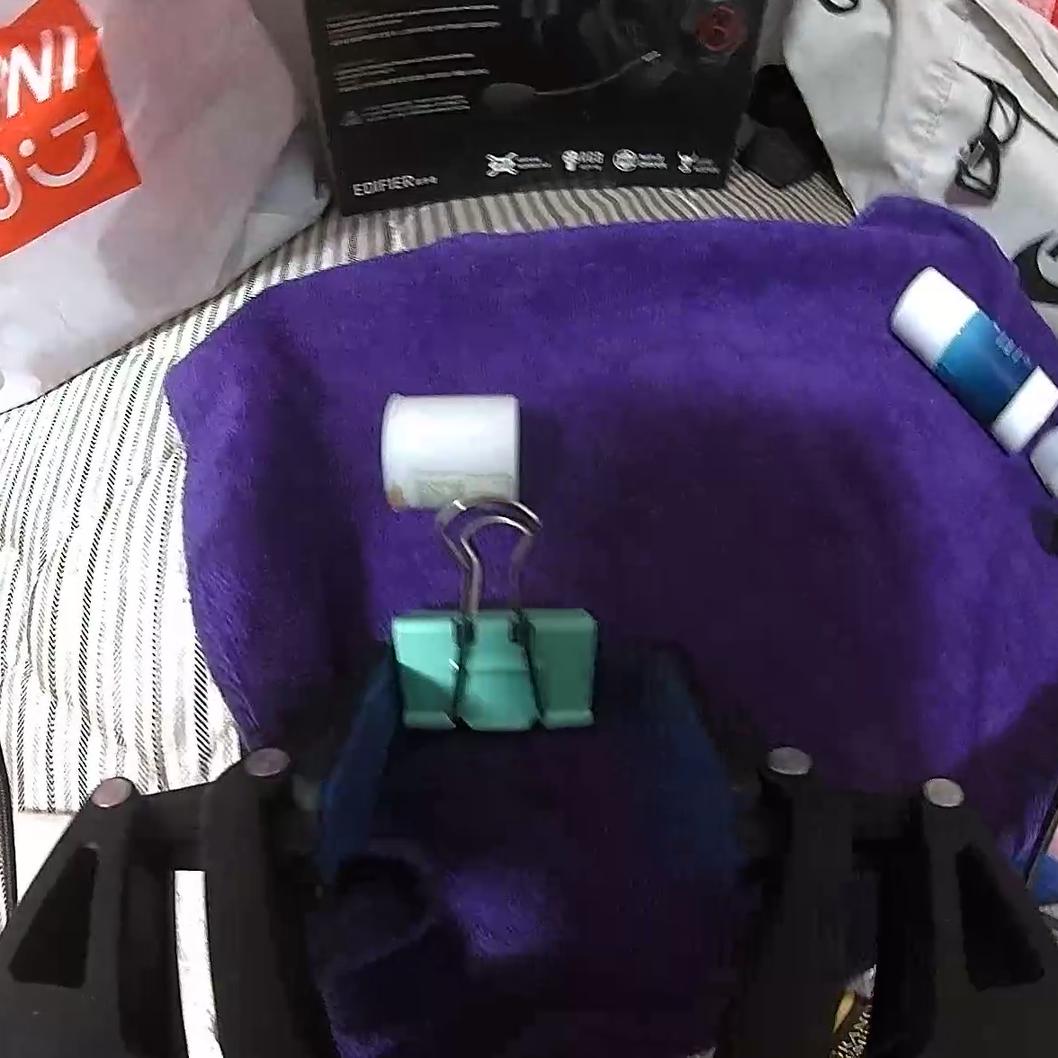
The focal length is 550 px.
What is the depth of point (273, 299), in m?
0.145
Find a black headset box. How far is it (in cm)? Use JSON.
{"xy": [502, 40], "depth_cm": 17.0}
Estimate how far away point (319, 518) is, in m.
0.130
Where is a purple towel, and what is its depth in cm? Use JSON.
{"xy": [752, 483], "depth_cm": 15.1}
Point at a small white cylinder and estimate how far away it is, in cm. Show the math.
Pixel: (443, 446)
Edges: (381, 452), (518, 452)
Size in the image = 518 - 381 = 137 px
Physical size ≈ 3.2 cm
Distance = focal length · physical size / size in the image = 550 · 3.2 / 137 = 12.8 cm
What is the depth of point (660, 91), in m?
0.201
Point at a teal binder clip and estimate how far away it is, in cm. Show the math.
Pixel: (507, 669)
Edges: (410, 614), (589, 614)
Size in the image = 589 - 410 = 179 px
Physical size ≈ 3.7 cm
Distance = focal length · physical size / size in the image = 550 · 3.7 / 179 = 11.4 cm
